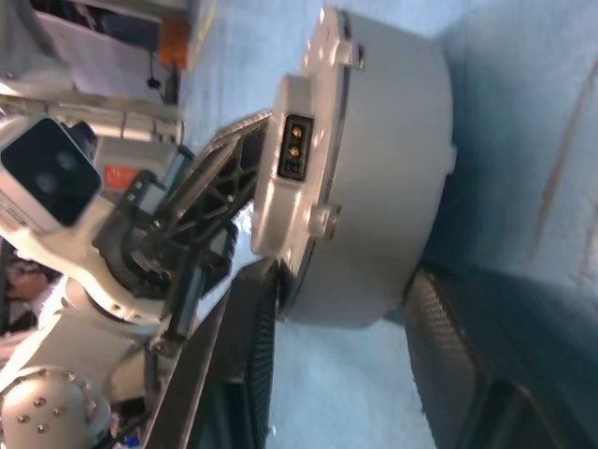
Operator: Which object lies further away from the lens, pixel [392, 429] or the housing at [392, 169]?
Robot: Pixel [392, 429].
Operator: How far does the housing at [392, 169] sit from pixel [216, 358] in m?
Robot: ~0.050 m.
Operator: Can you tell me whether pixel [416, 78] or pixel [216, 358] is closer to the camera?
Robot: Pixel [216, 358].
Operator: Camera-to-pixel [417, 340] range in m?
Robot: ~0.085 m.
